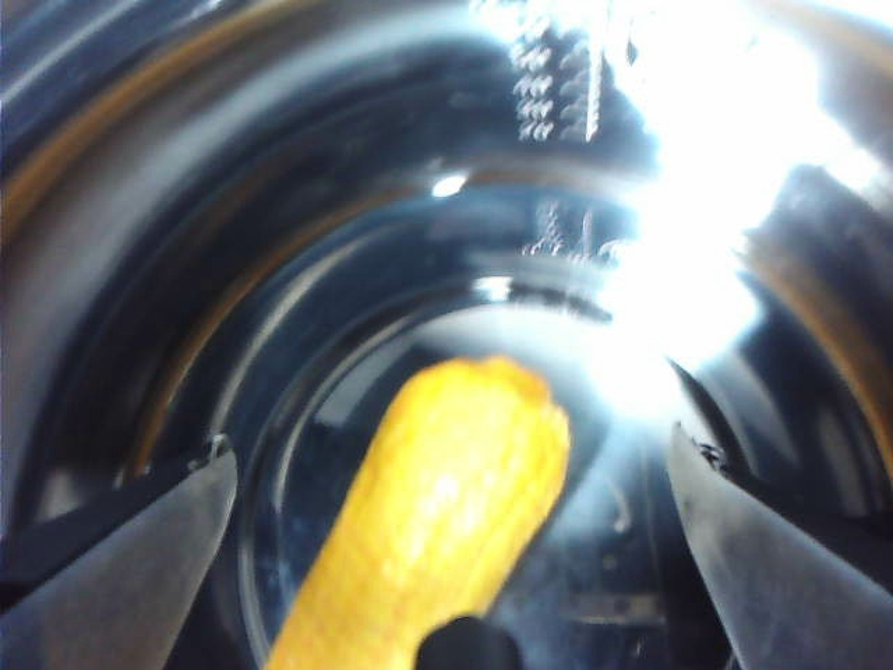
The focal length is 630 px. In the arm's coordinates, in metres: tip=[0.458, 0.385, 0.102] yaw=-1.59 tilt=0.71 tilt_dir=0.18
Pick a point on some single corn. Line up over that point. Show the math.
Single corn: pixel (440, 518)
Going straight down, the gripper lands at: (457, 454)
Offset right in the picture ≈ -0.002 m
Offset up in the picture ≈ -0.013 m
Picture right, in the arm's axes = (cos(yaw), sin(yaw)) = (cos(-1.59), sin(-1.59)) = (-0.019, -1.000)
Picture up, in the arm's axes = (-sin(yaw), cos(yaw)) = (1.000, -0.019)
Move = offset right × picture right + offset up × picture up = -0.002 × (-0.019, -1.000) + (-0.013) × (1.000, -0.019) = (-0.013, 0.002) m
Goal = tip + move = (0.458, 0.385) + (-0.013, 0.002) = (0.445, 0.387) m
Distance to move = √((-0.013)² + 0.002²) = 0.013 m
Lined up already (within 0.02 m)? 0.013 < 0.02, so yes
